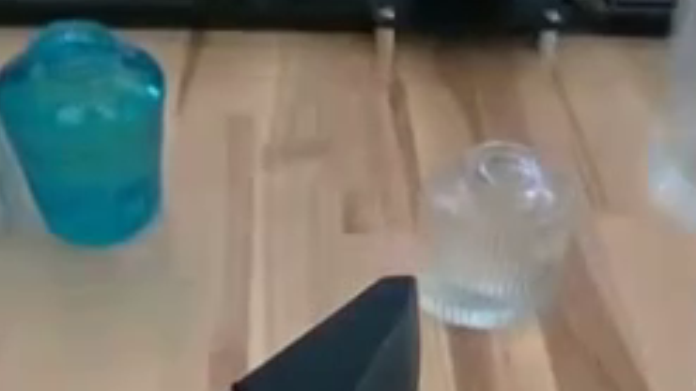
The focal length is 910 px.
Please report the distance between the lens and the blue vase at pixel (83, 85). Depth: 38.3 centimetres.
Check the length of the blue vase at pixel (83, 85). Approximately 10.2 centimetres.
